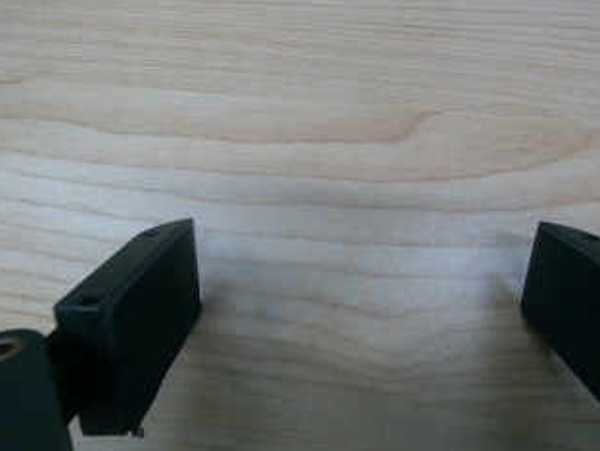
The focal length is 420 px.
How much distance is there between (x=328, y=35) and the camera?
0.168m

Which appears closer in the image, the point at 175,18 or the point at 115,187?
the point at 115,187

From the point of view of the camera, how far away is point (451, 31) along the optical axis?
0.166 meters

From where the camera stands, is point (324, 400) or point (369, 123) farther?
point (369, 123)

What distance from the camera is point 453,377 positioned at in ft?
0.353

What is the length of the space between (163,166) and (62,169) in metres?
0.034

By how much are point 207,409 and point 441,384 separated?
2.35 inches

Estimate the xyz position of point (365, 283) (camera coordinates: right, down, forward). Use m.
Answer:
(0.019, 0.017, 0.120)

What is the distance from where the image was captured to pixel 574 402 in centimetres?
9.4

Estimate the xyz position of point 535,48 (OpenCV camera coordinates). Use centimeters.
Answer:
(9.4, -7.0, 16.0)

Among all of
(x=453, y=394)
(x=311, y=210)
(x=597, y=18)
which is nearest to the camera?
(x=453, y=394)

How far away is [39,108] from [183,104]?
5.2 centimetres

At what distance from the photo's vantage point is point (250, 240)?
12.7cm

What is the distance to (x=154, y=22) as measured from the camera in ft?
0.573

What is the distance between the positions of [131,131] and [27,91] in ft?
0.154

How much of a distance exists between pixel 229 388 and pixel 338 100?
0.103 metres

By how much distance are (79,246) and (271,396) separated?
0.064 meters

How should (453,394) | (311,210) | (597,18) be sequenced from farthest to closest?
(597,18) > (311,210) > (453,394)

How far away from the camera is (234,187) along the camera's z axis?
136 millimetres

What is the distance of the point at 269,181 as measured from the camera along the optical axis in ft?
0.449

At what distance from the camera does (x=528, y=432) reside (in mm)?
100

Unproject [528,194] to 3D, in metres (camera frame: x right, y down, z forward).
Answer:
(0.073, -0.010, 0.130)

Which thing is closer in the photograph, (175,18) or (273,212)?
(273,212)
